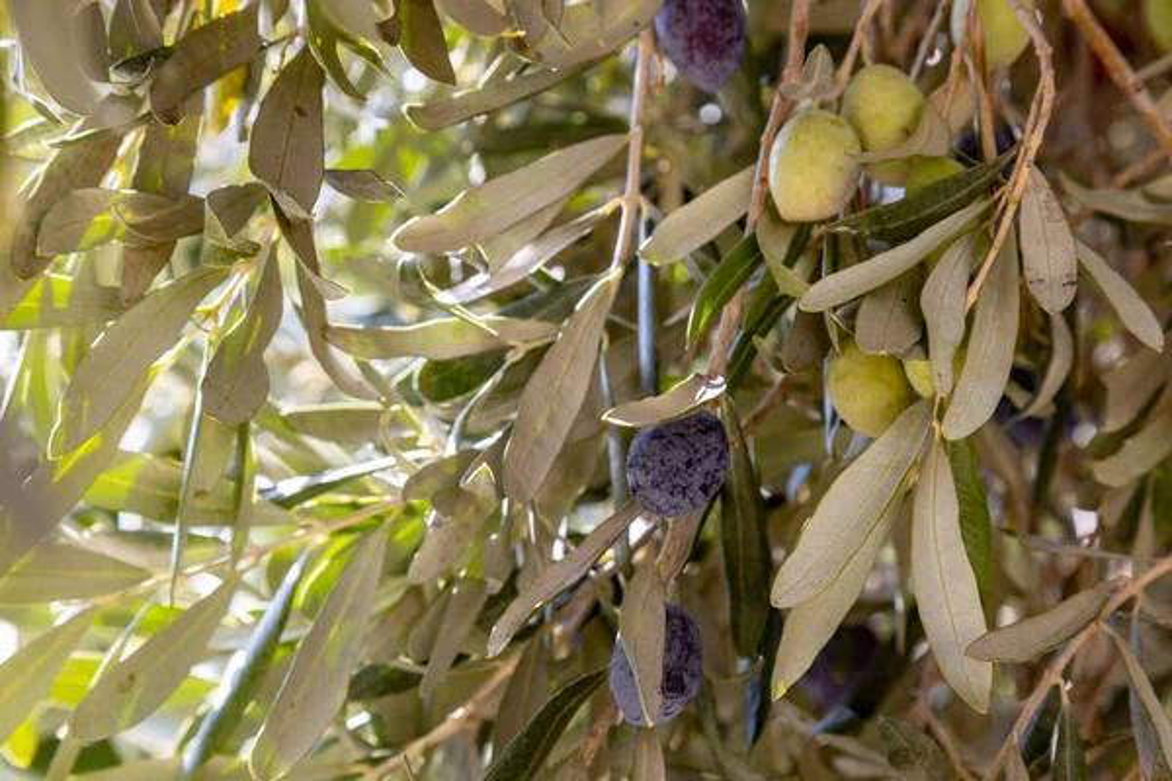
> What is the true length of the green olive near [883, 116], not its size in pixels?
0.9 inches.
> What is the longest dimension of the olive leaf near [948, 582]?
1.9 inches.
> What's the distance between the twig near [633, 153] and the silvery green leaf near [852, 510]?
3.7 inches.
